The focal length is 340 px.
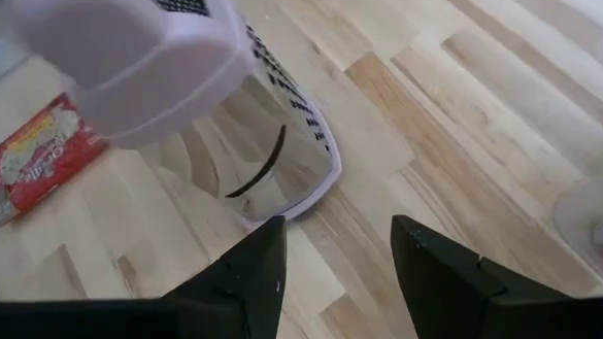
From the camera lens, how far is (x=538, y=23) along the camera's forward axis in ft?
1.052

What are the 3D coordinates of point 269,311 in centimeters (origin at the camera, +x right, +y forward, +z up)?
(-0.7, 7.9, -3.4)

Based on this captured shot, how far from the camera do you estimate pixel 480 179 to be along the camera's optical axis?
0.296 meters

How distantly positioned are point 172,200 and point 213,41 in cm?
26.0

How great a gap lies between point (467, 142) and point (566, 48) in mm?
132

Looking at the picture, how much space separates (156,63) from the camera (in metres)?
0.123

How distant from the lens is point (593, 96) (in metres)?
0.291

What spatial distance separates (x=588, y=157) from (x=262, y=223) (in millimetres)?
291

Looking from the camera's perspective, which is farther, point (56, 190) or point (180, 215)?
point (56, 190)

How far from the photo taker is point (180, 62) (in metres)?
0.129

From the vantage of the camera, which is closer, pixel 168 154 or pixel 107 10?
pixel 107 10

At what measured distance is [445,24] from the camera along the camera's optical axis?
345mm

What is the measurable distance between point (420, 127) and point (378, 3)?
0.510 ft

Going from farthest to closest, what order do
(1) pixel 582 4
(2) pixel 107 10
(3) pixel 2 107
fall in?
(3) pixel 2 107 → (1) pixel 582 4 → (2) pixel 107 10

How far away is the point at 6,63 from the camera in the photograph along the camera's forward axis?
0.479m

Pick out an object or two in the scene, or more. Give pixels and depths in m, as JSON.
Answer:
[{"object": "grater", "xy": [183, 77], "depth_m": 0.135}, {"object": "packet", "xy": [34, 154], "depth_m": 0.391}]

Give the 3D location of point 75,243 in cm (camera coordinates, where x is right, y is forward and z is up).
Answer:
(-24.5, 36.9, -8.1)

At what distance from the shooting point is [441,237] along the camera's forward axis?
0.282ft
